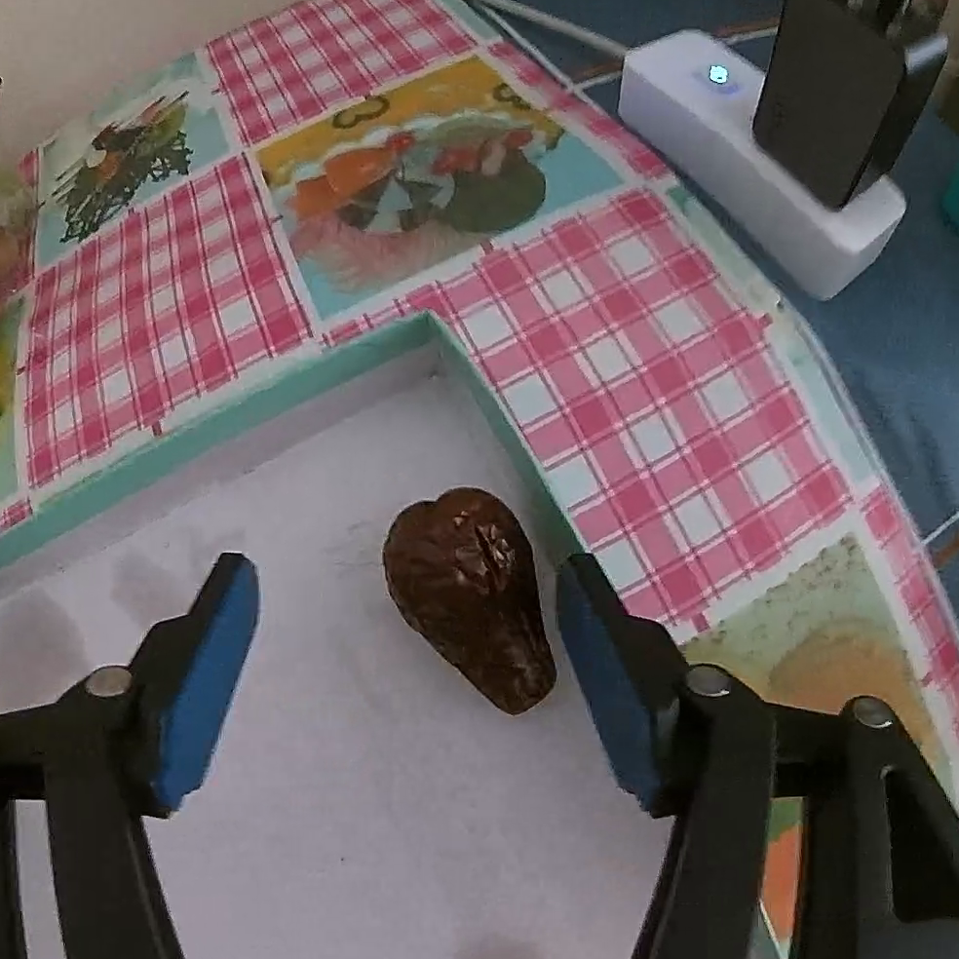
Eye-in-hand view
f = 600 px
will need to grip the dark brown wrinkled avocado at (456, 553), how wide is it Around 3.0 centimeters across.
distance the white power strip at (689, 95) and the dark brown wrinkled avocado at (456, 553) About 17.8 centimeters, straight-line.
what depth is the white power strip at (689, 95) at Estimated at 17.6 centimeters.
